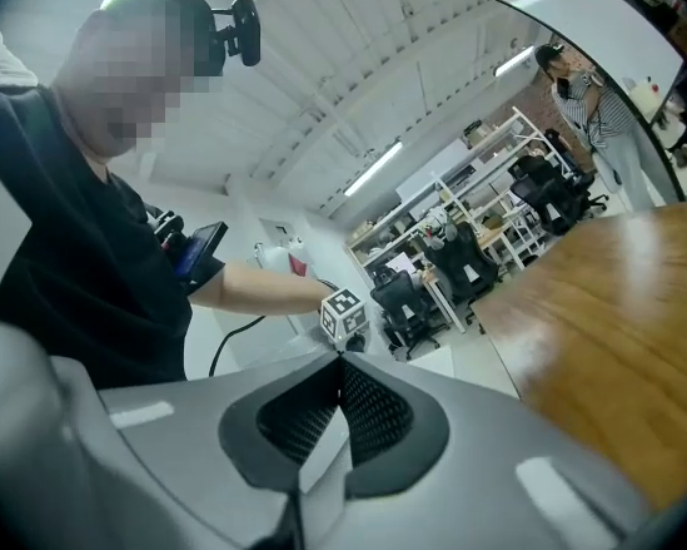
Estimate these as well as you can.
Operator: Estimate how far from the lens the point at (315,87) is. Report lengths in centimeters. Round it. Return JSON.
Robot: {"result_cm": 136}
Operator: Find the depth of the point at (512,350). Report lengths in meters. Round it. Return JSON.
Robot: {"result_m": 0.30}
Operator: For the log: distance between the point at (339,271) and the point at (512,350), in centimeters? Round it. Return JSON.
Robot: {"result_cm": 257}
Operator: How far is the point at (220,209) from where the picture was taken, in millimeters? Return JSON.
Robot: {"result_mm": 1656}
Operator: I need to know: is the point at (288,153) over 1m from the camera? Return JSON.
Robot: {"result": true}
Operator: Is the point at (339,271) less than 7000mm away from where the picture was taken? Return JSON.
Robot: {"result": true}
